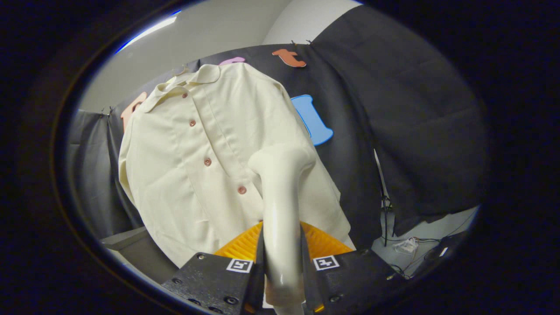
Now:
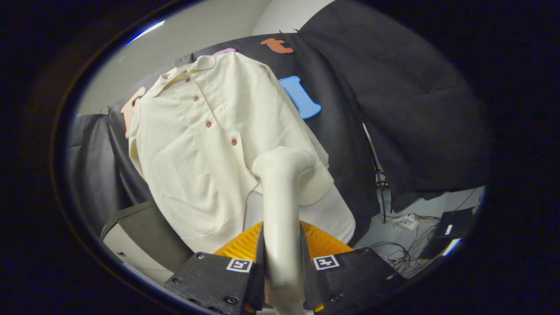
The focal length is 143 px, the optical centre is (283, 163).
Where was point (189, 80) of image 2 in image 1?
[186, 96]
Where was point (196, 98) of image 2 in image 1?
[192, 122]
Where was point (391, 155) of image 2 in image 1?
[399, 181]
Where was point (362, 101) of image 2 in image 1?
[374, 124]
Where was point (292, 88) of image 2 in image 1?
[304, 109]
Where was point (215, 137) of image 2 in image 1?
[213, 177]
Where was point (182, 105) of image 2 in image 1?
[176, 129]
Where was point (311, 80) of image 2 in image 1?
[324, 100]
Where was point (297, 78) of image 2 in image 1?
[309, 98]
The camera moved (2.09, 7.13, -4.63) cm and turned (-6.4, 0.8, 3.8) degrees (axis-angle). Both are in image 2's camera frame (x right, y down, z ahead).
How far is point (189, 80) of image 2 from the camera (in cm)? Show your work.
In image 1: (186, 96)
Lens distortion: too large to triangulate
Depth by eye: about 26.4 cm
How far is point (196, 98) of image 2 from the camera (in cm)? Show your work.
In image 1: (192, 122)
Lens distortion: too large to triangulate
Depth by eye: about 26.7 cm
